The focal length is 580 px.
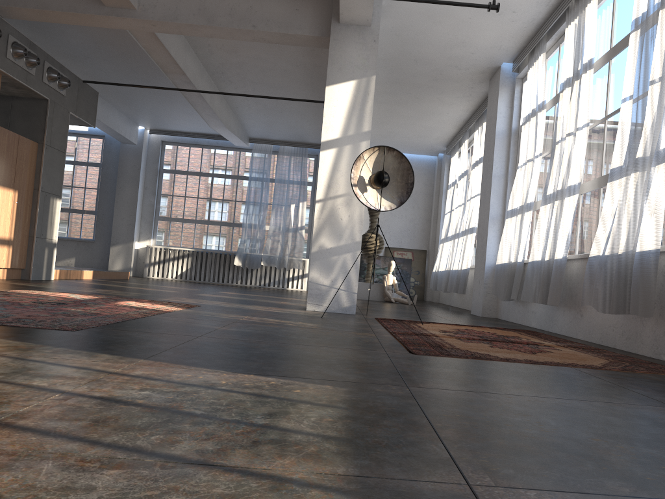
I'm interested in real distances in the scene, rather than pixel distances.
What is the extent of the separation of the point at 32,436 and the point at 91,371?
0.83 meters

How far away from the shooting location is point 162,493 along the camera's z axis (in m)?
1.03

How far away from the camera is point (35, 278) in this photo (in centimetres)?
866

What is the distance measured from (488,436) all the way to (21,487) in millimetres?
1145

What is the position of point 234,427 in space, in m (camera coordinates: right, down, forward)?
(-0.32, 0.43, 1.50)

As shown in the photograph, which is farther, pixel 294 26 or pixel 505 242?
pixel 505 242

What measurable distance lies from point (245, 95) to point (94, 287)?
4.01 metres

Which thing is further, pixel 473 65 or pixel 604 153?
pixel 473 65

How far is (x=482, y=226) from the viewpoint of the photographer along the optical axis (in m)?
9.37

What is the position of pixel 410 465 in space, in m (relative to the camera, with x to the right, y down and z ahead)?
(0.12, 0.46, 1.31)

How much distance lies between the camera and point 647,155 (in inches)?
183

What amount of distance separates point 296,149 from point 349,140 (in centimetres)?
899

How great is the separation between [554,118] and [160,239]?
1141cm

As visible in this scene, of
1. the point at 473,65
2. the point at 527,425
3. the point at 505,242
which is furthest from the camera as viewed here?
the point at 473,65

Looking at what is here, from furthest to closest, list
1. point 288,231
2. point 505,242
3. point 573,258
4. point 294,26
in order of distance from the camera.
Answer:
point 288,231 > point 505,242 > point 294,26 > point 573,258

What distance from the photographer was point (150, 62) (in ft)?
33.7

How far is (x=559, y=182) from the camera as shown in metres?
6.41

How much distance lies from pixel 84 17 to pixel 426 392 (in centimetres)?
703

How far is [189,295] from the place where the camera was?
7.83 meters

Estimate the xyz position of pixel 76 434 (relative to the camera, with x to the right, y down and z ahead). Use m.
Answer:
(-0.65, 0.40, 1.33)

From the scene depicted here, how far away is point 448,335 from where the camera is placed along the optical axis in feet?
15.9

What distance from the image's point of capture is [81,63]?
10664mm

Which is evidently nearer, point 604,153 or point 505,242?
point 604,153
